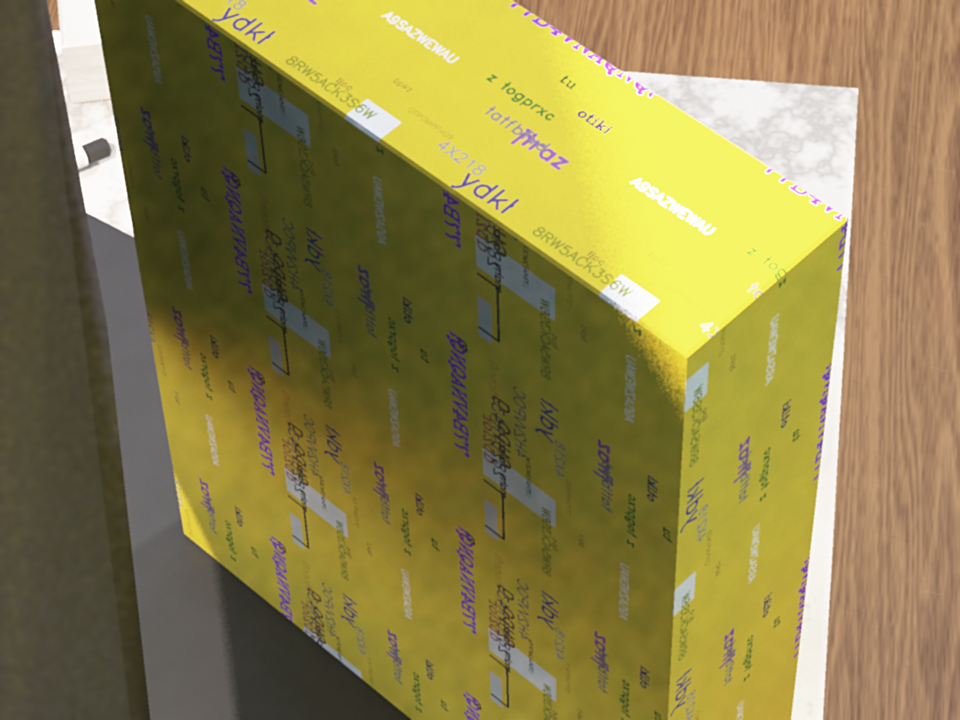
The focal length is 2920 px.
What distance is the spot at 221,418 from the camera at?
Answer:
889 mm
Can you tell if the spot at 838,340 is more than 600 mm away from the camera?
Answer:
yes
What's the camera's distance to the spot at 543,434?
Answer:
743 mm
Camera distance of the spot at 548,677?
Answer:
829 mm
Check whether the distance from the camera to the spot at 167,122 exceeds 2000 mm.
Answer:
no
From the camera's point of view, is the spot at 224,415 or the spot at 630,387 farther away?
Answer:
the spot at 224,415
Can you measure the spot at 221,418 to the spot at 548,677?
Answer:
136 mm
